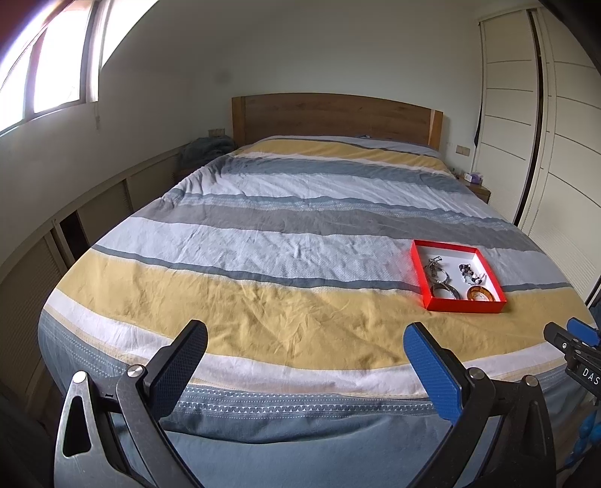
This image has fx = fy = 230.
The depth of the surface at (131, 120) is 41.0 in.
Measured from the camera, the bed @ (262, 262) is 20.0 in away.
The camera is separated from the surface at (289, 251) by 21.6 in.
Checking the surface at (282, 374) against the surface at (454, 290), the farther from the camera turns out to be the surface at (454, 290).
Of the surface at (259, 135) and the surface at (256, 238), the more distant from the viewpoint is the surface at (259, 135).
